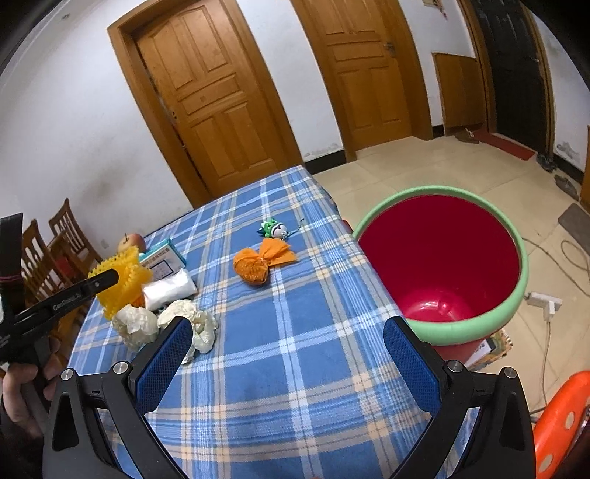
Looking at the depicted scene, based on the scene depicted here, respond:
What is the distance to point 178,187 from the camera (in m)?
1.640

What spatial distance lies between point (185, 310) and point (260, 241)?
139 mm

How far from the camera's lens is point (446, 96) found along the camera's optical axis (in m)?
1.404

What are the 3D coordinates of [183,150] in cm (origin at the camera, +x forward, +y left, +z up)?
(164.6, 90.5, 86.1)

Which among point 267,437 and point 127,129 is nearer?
point 267,437

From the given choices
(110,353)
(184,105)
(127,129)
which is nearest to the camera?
(110,353)

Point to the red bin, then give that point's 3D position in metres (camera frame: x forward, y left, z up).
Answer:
[455, 264], at (0.333, -0.298, -0.022)

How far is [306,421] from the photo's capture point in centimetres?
12.4

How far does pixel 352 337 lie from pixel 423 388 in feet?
0.332

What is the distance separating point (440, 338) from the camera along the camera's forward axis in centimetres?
14.6

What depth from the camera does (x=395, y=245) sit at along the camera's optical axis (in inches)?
13.86

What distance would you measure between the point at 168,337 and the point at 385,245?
1.105 feet

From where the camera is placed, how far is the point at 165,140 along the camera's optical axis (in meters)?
1.385

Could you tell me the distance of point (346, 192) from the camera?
4.649 feet

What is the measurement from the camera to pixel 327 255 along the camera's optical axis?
0.790 ft

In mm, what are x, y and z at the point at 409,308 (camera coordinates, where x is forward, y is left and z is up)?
(418, -247, -117)

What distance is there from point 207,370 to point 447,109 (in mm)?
2563

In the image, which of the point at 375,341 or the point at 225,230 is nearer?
the point at 375,341
